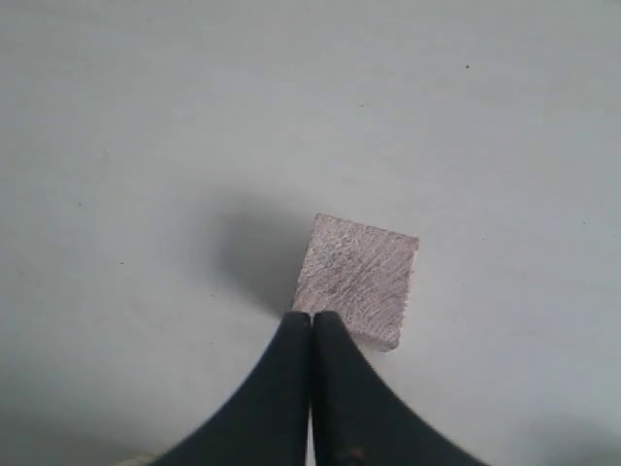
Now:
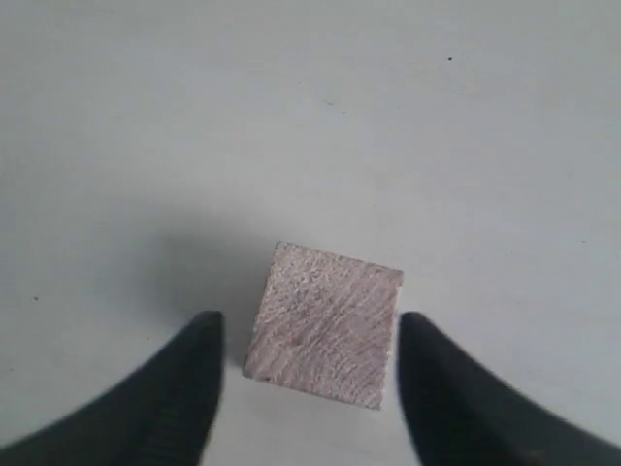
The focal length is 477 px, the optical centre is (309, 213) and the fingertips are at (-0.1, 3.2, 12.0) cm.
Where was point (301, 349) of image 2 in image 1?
[335, 297]
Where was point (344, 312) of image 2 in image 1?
[370, 269]
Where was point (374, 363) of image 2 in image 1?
[393, 308]
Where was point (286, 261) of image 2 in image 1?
[324, 229]
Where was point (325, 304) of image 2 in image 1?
[355, 262]
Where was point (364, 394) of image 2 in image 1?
[386, 332]
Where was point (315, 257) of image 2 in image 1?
[347, 226]
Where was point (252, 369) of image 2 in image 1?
[297, 310]
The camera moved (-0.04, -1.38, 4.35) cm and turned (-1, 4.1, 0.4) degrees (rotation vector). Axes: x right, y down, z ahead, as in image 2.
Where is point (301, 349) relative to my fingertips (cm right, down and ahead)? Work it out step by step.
Same point in image 1: (335, 297)
Lens distortion: small
Without the rotation = (335, 297) rotated by (1, -4.1, -0.4) degrees = (301, 288)
Parallax in y = 288 − 349 = -61 px
Pixels from centre = 288 − 213 = 75 px
Depth = (focal length × move down − pixels from centre × move ahead) ÷ parallax = (477 × (-1.38) − 75 × 4.35) ÷ (-61) = (-658.26 − 326.25) ÷ (-61) = -984.51 ÷ (-61) = 16.1 cm
Right of the camera = (x − centre x) × depth ÷ focal length = (301 − 309) × 16.1 ÷ 477 = -0.3 cm
Down from the camera = (y − centre y) × depth ÷ focal length = (349 − 213) × 16.1 ÷ 477 = 4.6 cm
From the fingertips = (right, down, depth) − fingertips = (-0.3, 4.6, 16.1) − (-0.1, 3.2, 12.0) = (-0.2, 1.4, 4.1) cm
Between the fingers? no
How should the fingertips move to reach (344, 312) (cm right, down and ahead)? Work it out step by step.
Same point in image 1: (370, 269)
Lens distortion: small
Without the rotation = (370, 269) rotated by (1, -4.1, -0.4) degrees = (336, 260)
Parallax in y = 260 − 312 = -52 px
Pixels from centre = 260 − 213 = 47 px
Depth = (focal length × move down − pixels from centre × move ahead) ÷ parallax = (477 × (-1.38) − 47 × 4.35) ÷ (-52) = (-658.26 − 204.45) ÷ (-52) = -862.71 ÷ (-52) = 16.6 cm
Right of the camera = (x − centre x) × depth ÷ focal length = (344 − 309) × 16.6 ÷ 477 = 1.2 cm
Down from the camera = (y − centre y) × depth ÷ focal length = (312 − 213) × 16.6 ÷ 477 = 3.4 cm
From the fingertips = (right, down, depth) − fingertips = (1.2, 3.4, 16.6) − (-0.1, 3.2, 12.0) = (1.3, 0.2, 4.6) cm
Between the fingers? no
